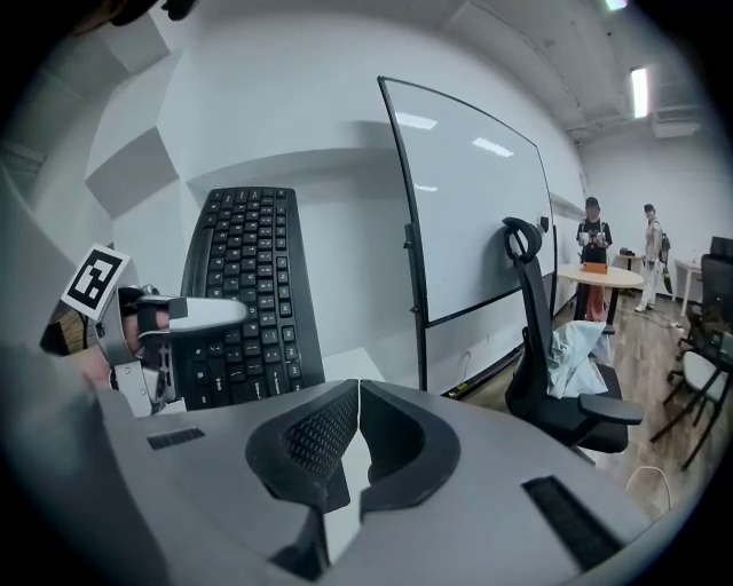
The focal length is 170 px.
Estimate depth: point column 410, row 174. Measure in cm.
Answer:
44.4cm
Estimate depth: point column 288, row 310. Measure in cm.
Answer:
17.7cm
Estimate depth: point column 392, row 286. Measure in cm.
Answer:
80.6cm
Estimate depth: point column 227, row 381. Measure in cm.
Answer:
12.9cm
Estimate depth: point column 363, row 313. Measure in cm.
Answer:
78.5cm
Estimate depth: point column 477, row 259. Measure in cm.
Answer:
56.2cm
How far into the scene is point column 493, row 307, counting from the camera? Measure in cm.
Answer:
104.4cm
